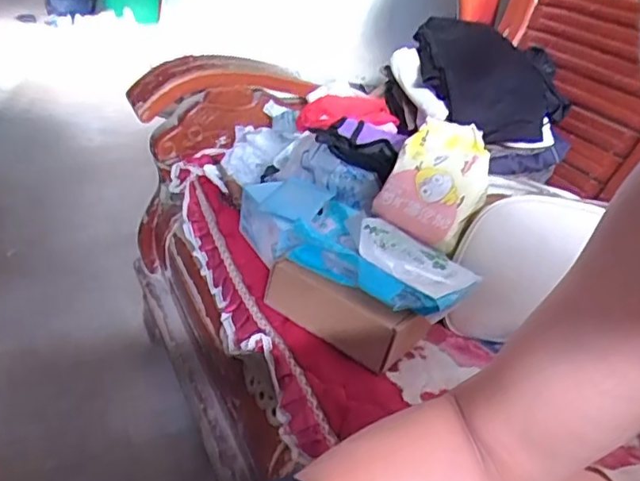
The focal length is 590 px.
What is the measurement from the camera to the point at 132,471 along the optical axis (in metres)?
0.959

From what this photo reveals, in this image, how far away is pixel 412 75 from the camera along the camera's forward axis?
1024 millimetres

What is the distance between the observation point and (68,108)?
202.8 cm

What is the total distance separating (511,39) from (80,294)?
1072 mm

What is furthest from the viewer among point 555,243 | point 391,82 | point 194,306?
point 391,82

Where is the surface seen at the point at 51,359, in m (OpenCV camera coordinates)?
(-0.525, 0.232, 1.165)

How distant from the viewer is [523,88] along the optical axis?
938mm

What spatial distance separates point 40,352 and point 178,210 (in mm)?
430

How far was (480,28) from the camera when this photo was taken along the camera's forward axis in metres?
1.131

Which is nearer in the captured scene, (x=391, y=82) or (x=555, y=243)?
(x=555, y=243)

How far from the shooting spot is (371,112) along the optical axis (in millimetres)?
1039

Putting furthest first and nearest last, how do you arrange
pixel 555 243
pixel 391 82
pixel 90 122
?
pixel 90 122
pixel 391 82
pixel 555 243

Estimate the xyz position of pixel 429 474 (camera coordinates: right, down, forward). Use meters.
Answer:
(0.059, 0.126, 0.320)

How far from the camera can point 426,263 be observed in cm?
73.6

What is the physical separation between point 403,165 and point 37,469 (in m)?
0.742

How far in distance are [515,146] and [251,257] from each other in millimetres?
456

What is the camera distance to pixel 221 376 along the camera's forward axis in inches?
32.74

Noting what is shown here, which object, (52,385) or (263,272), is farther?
(52,385)

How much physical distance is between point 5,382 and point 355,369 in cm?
76.3

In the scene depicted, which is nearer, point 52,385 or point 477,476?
point 477,476

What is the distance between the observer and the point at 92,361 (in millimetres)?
1176

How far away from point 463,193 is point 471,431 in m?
0.480

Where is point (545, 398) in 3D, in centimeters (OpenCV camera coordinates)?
(11.5, 8.0, 30.2)
